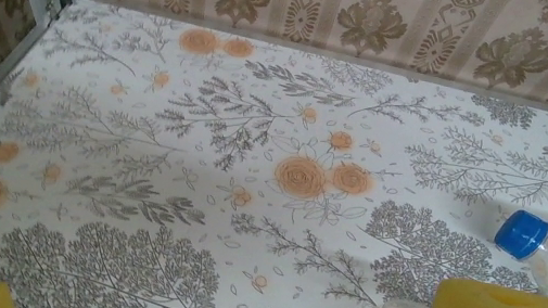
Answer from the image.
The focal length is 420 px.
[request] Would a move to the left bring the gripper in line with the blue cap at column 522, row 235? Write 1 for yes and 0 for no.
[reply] 0
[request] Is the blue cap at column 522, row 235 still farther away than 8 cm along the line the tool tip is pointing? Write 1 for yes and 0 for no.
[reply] 1
